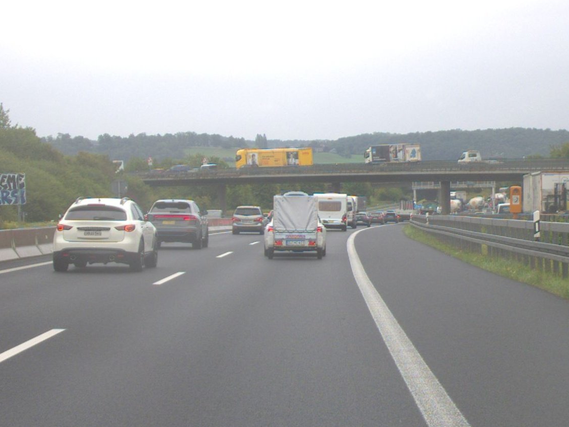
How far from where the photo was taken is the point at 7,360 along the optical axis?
16.6 m

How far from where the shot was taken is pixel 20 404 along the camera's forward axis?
1326cm

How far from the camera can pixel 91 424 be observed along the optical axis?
11.8m

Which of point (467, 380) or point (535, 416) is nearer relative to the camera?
point (535, 416)

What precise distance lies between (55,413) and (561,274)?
74.2ft

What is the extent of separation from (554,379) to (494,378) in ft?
1.68

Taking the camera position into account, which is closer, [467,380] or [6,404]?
[6,404]

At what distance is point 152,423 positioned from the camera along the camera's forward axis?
39.7ft

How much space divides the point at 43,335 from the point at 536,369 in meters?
6.14

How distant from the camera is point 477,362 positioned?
16.4 meters

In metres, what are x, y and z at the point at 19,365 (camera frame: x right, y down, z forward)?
(-2.44, 1.39, 16.06)

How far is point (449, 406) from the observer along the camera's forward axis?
1304 cm

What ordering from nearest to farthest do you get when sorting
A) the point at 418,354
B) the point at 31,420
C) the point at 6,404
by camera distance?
the point at 31,420 → the point at 6,404 → the point at 418,354

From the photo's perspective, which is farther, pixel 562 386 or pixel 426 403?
pixel 562 386

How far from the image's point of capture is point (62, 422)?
12003 mm

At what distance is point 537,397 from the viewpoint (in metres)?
13.7

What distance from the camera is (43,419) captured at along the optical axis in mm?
12387

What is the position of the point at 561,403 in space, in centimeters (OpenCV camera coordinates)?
(214, 146, 1334)

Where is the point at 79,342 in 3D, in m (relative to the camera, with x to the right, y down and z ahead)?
(-2.20, 1.38, 18.73)

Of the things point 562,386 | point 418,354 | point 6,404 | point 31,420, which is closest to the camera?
point 31,420

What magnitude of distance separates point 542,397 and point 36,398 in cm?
396

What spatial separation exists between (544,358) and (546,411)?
4457 mm

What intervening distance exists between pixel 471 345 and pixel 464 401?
214 inches
